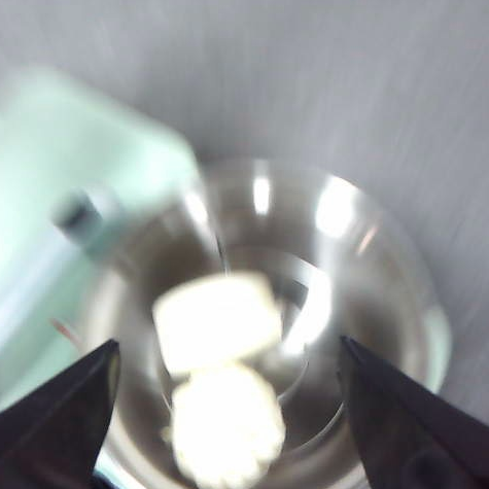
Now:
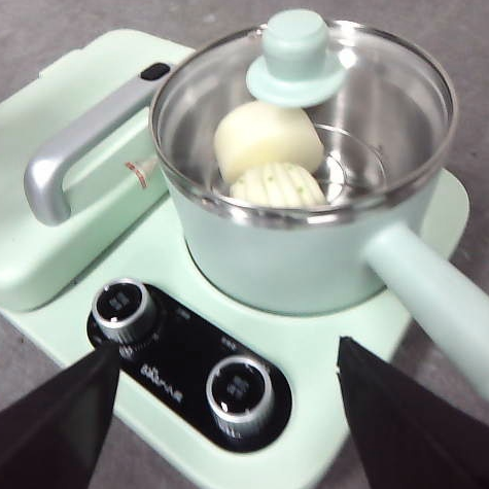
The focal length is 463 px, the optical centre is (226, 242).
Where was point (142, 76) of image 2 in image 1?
[53, 220]
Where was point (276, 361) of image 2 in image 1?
out of view
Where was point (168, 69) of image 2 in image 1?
[90, 209]
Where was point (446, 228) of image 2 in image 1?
hidden
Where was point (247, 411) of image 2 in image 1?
out of view
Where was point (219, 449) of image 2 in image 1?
out of view
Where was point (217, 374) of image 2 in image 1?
out of view
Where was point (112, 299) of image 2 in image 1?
out of view
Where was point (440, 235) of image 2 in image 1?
hidden
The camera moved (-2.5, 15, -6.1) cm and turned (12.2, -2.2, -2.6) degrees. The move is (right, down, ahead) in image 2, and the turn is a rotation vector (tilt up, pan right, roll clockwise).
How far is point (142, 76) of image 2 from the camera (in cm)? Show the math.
Same point in image 1: (53, 220)
Lens distortion: small
With the camera's turn undone = (53, 220) rotated by (-12.2, 2.2, 2.6) degrees = (70, 311)
Disparity in y = 311 - 76 = 235 px
Pixels from centre = 311 - 242 = 69 px
Depth = (focal length * move down - pixels from centre * move ahead) / disparity = (463 * 15 - 69 * (-6.1)) / 235 = (6945 - (-420.9)) / 235 = 7365.9 / 235 = 31.3 cm
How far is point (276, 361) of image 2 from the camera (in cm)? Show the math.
Same point in image 1: out of view, so can't triangulate
Depth by eye ~ 25.5 cm
